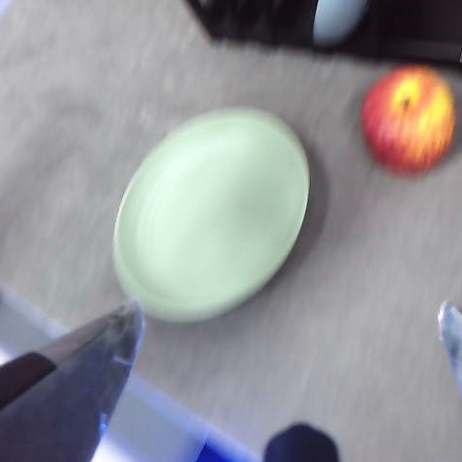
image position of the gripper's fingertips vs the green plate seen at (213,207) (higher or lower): Lower.
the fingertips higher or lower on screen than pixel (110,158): Lower.
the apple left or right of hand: Right.
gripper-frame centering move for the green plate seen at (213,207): Left 80 mm; down 63 mm.
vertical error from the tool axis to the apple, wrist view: Up 40 mm.
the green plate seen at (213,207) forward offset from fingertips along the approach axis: 296 mm.
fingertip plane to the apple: 217 mm.
